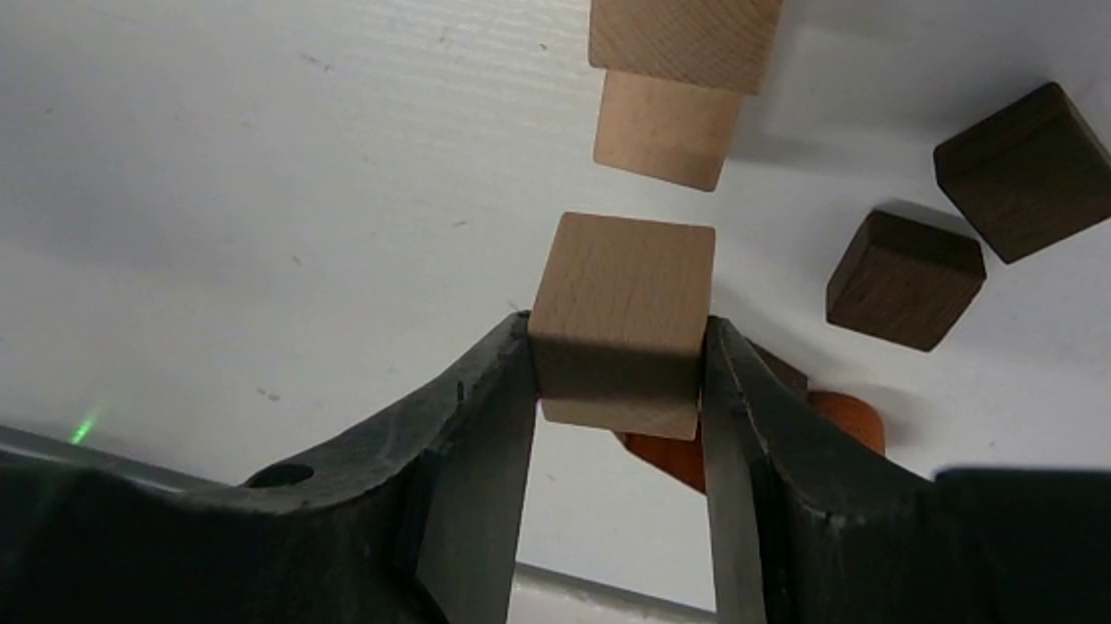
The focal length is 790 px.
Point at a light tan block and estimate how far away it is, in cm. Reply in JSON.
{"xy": [664, 131], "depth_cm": 17.5}
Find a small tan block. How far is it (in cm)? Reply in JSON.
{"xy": [624, 291], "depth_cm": 13.8}
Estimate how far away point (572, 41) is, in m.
0.18
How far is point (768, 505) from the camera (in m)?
0.07
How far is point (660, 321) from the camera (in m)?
0.13
